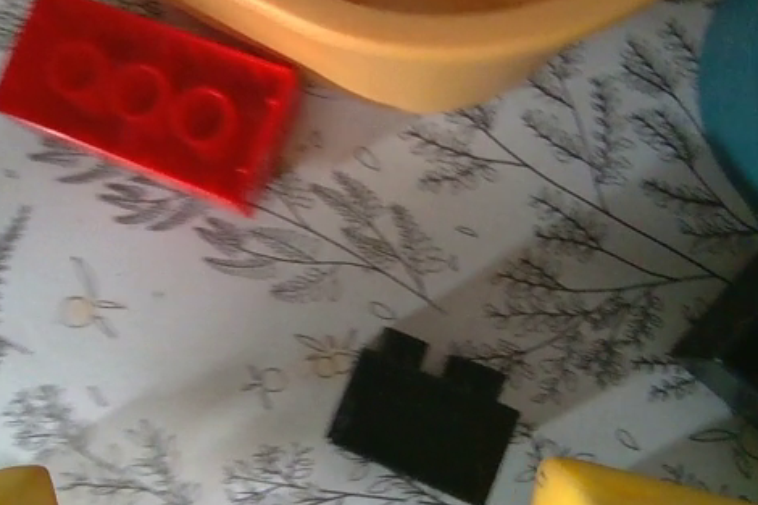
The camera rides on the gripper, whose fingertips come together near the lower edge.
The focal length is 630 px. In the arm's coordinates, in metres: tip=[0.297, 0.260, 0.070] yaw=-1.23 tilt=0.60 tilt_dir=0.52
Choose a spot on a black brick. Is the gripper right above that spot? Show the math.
Black brick: pixel (424, 418)
Spot straight below the gripper: (321, 443)
Error right in the picture: about 0.022 m
Error up in the picture: about 0.009 m
Picture right, in the arm's axes = (cos(yaw), sin(yaw)) = (cos(-1.23), sin(-1.23)) = (0.334, -0.942)
Picture up, in the arm's axes = (-sin(yaw), cos(yaw)) = (0.942, 0.334)
Move = error right * picture right + error up * picture up = 0.022 * (0.334, -0.942) + 0.009 * (0.942, 0.334) = (0.016, -0.018) m
New position = tip + move = (0.297, 0.260) + (0.016, -0.018) = (0.313, 0.242) m
Length of the move = sqrt(0.016^2 + (-0.018)^2) = 0.024 m
Lined up (within 0.02 m)? 0.024 >= 0.02, so no
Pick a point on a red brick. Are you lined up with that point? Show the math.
Red brick: pixel (145, 95)
Spot straight below the gripper: (321, 443)
Error right in the picture: about -0.035 m
Error up in the picture: about 0.078 m
Picture right, in the arm's axes = (cos(yaw), sin(yaw)) = (cos(-1.23), sin(-1.23)) = (0.334, -0.942)
Picture up, in the arm's axes = (-sin(yaw), cos(yaw)) = (0.942, 0.334)
Move = error right * picture right + error up * picture up = -0.035 * (0.334, -0.942) + 0.078 * (0.942, 0.334) = (0.062, 0.059) m
New position = tip + move = (0.297, 0.260) + (0.062, 0.059) = (0.359, 0.319) m
Length of the move = sqrt(0.062^2 + 0.059^2) = 0.086 m
Lined up (within 0.02 m)? 0.086 >= 0.02, so no
